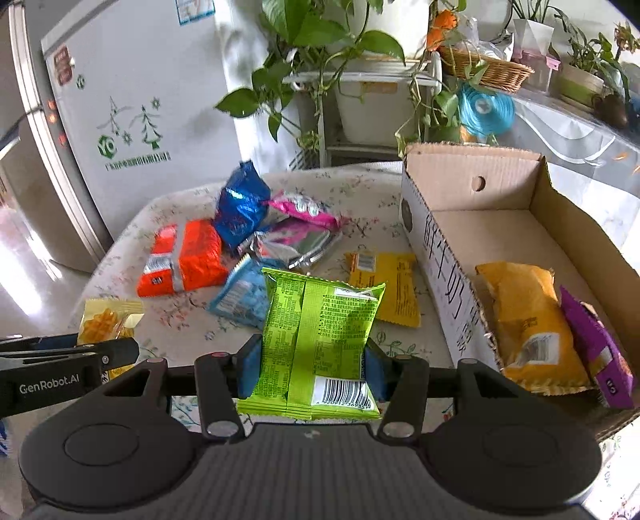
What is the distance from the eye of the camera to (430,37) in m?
0.360

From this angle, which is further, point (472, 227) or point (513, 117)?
point (513, 117)

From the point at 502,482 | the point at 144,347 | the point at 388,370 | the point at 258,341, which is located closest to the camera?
the point at 502,482

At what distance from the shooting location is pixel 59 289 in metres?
0.762

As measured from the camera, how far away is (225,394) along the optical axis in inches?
2.77

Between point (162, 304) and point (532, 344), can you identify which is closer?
point (532, 344)

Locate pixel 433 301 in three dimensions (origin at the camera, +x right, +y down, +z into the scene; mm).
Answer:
(101, 24, 234)

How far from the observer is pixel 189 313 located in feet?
0.827

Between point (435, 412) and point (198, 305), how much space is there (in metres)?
0.214

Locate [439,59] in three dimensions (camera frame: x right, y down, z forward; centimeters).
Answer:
(19.3, -32.5, 33.5)

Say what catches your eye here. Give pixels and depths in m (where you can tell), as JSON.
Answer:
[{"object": "cardboard box", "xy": [436, 256], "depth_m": 0.213}, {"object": "green snack packet", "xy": [320, 336], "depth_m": 0.132}, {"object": "orange-yellow packet", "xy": [528, 324], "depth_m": 0.144}, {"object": "purple packet", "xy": [596, 344]}, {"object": "red packet", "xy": [184, 256], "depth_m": 0.267}]

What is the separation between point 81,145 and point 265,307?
66.9 cm

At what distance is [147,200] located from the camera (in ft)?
1.859

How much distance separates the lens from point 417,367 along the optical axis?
0.275 feet

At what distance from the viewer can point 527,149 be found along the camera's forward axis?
15.24 inches

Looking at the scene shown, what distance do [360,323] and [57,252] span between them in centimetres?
116.3

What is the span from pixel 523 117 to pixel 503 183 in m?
0.215

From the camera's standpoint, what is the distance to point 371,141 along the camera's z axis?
641mm
